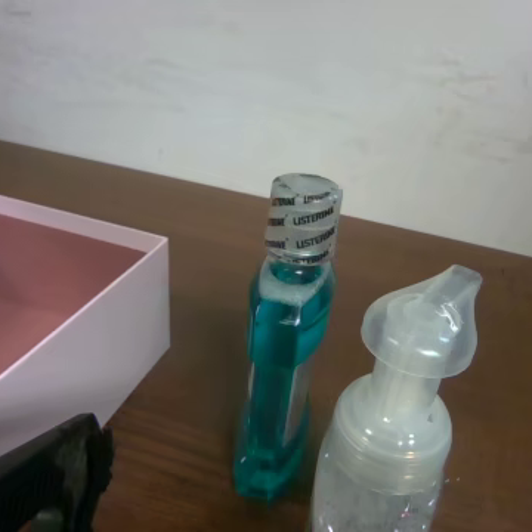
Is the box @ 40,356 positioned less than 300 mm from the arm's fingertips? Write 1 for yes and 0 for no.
1
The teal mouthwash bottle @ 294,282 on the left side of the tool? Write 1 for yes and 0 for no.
1
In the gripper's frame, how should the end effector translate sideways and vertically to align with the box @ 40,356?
The sideways and vertical offset from the gripper's axis to the box @ 40,356 is 132 mm to the left and 55 mm down.
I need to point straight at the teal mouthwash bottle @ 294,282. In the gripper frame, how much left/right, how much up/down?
You'd move 18 mm to the left and 23 mm down.
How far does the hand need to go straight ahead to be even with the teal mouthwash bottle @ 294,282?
The teal mouthwash bottle @ 294,282: 115 mm.
